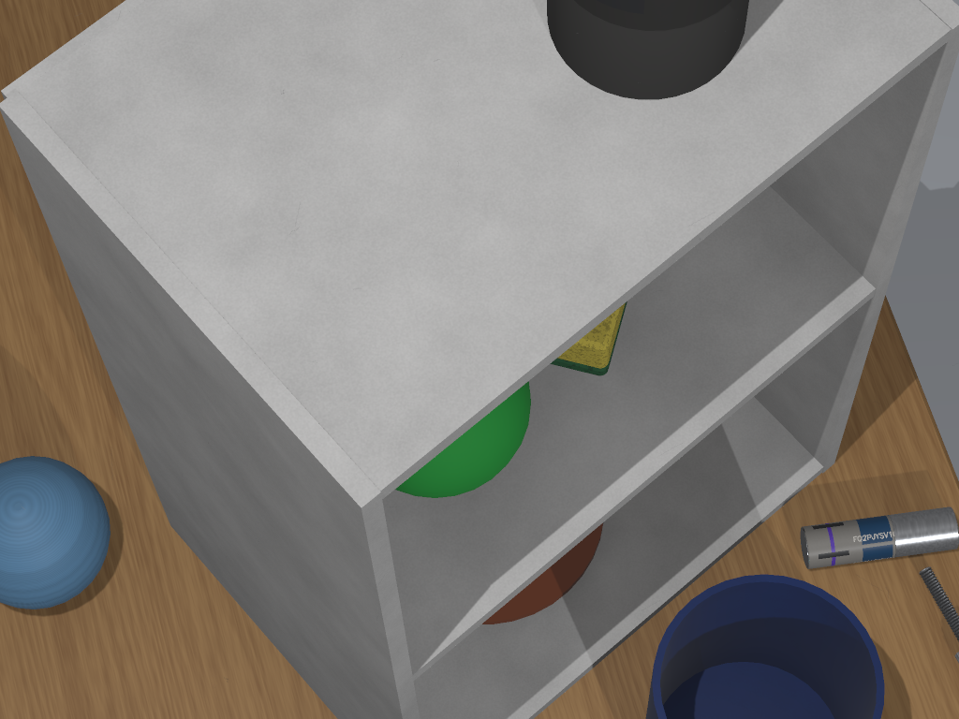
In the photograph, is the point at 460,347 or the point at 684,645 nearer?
the point at 460,347

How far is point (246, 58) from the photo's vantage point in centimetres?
75.1

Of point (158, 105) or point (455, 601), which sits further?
point (455, 601)

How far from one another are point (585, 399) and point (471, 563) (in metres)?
0.074

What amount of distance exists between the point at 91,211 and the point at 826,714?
0.450 metres

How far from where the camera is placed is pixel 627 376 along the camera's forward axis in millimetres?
908

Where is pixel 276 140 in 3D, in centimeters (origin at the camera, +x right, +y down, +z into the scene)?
(-6.0, -6.4, 73.9)

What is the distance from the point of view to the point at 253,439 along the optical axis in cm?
76.5

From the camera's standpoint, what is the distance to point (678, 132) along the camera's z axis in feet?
2.419

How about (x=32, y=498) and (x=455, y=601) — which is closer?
(x=455, y=601)

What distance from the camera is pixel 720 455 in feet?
3.583

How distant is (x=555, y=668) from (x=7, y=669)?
9.19 inches

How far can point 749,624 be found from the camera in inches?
39.76

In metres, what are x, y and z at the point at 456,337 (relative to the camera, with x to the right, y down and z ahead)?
(-0.007, -0.006, 0.713)

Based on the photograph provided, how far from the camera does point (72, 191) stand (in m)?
0.739

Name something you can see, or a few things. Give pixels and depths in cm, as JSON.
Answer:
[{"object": "ball", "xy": [49, 532], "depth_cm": 102.9}]

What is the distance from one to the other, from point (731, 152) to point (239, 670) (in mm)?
422

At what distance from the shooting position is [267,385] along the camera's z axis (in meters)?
0.708
